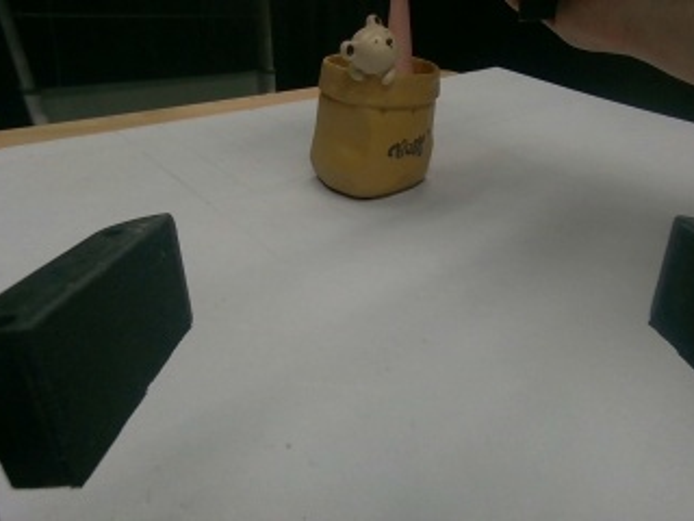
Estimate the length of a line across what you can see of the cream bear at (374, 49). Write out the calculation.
Actual size ≈ 3.0 cm
Opposite edges: (341, 49), (395, 49)
Size in pixels = 395 - 341 = 54 px
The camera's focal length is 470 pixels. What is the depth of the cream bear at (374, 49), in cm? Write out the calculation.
Depth = focal length * actual size / size in pixels = 470 * 3.0 / 54 = 26.1 cm
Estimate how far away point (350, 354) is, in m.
0.196
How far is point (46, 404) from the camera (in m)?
0.055
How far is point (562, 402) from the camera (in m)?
0.184
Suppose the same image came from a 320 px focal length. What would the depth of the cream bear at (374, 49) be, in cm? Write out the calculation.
Depth = focal length * actual size / size in pixels = 320 * 3.0 / 54 = 17.8 cm
